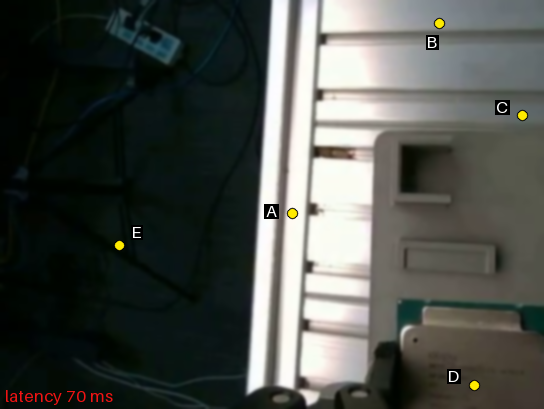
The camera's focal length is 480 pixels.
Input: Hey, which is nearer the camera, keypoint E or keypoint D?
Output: keypoint D
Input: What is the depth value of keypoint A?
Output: around 12.1 inches
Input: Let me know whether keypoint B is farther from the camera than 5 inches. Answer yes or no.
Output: yes
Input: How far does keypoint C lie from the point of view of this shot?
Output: around 10.5 inches
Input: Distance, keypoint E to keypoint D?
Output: around 47.3 inches
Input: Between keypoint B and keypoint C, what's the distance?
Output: around 2.9 inches
